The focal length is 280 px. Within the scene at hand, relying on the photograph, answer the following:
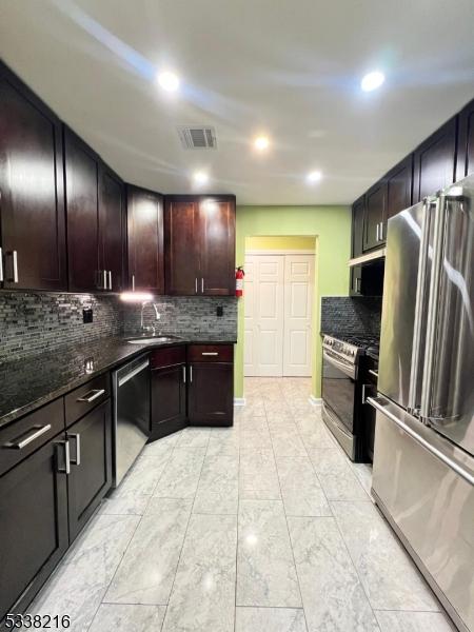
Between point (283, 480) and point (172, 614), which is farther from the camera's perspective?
point (283, 480)

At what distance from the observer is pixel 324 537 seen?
1.62 meters

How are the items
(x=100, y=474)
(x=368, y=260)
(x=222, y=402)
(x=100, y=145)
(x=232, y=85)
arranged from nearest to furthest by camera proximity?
(x=232, y=85) → (x=100, y=474) → (x=100, y=145) → (x=368, y=260) → (x=222, y=402)

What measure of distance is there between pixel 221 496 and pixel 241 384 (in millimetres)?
1754

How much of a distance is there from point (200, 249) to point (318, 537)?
8.69 feet

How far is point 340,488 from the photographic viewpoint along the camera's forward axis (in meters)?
2.06

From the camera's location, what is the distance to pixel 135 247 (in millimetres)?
2943

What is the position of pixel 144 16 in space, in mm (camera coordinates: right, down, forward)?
(-355, -1155, 1096)

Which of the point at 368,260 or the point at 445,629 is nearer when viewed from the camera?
the point at 445,629

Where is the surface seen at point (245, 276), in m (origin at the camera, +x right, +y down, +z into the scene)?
(0.15, -0.68, 4.89)

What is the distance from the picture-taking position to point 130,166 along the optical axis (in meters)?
2.45

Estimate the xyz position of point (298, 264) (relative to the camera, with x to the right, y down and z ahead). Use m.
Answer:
(1.05, -0.87, 4.85)

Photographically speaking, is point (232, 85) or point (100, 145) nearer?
point (232, 85)

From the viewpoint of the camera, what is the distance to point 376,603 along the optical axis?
128 cm

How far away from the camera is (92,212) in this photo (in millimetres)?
2219

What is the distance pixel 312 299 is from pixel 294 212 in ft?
5.95

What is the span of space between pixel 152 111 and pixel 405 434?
2.32m

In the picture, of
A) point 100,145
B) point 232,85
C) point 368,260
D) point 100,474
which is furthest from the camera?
point 368,260

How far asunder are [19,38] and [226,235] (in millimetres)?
2104

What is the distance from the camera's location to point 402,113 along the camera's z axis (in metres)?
1.66

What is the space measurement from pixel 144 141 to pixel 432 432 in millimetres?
2449

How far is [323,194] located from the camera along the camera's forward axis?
119 inches

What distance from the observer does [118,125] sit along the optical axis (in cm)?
182
